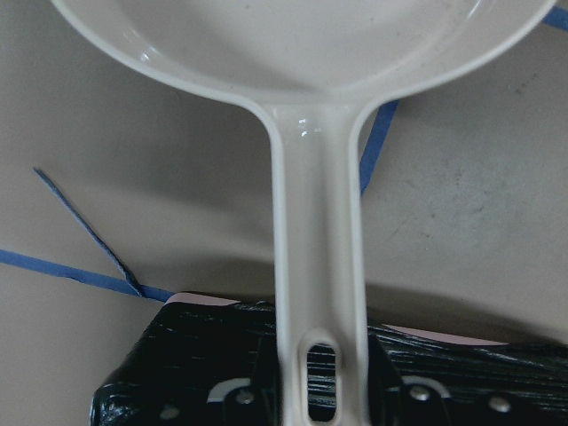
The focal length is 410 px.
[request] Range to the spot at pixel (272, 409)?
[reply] approx. 10.7 centimetres
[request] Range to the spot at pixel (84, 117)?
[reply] approx. 24.6 centimetres
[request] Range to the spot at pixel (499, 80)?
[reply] approx. 24.4 centimetres
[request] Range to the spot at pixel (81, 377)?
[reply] approx. 30.2 centimetres
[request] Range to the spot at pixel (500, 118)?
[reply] approx. 25.1 centimetres
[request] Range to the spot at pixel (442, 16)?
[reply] approx. 17.9 centimetres
